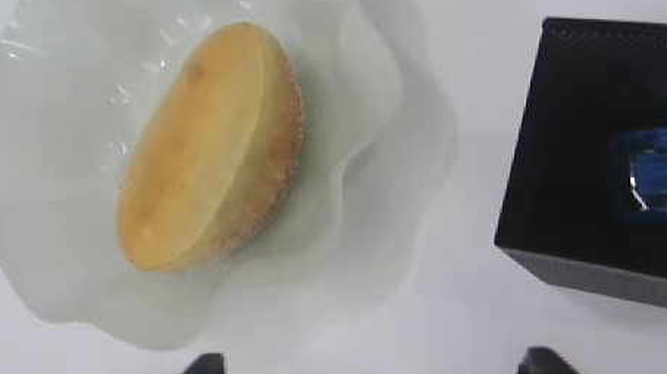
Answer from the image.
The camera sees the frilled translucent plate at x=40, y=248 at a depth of 34.1 cm.
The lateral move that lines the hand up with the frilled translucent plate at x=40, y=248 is 15.0 cm left.
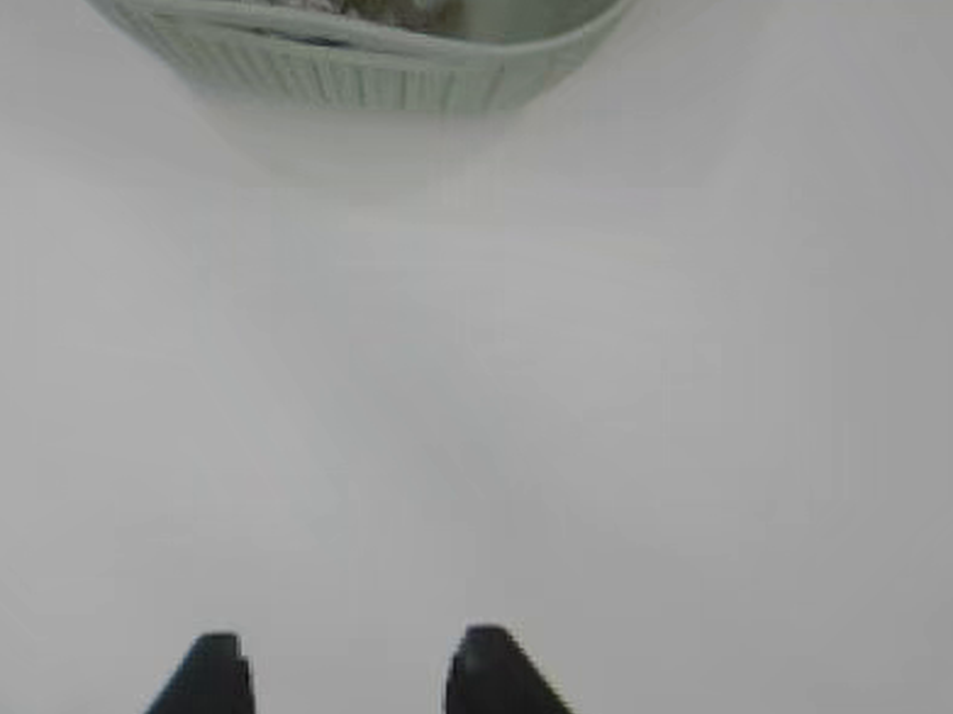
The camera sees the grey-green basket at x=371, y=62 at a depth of 27.0 cm.
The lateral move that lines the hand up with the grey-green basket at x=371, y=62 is 1.0 cm right.
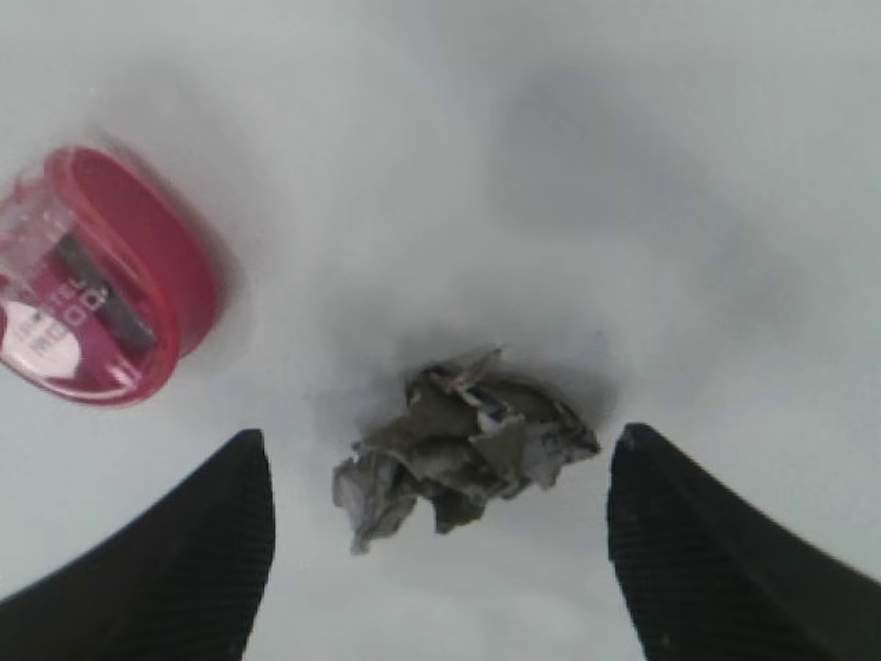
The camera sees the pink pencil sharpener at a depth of 11.2 cm.
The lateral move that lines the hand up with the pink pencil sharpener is 5.5 cm left.
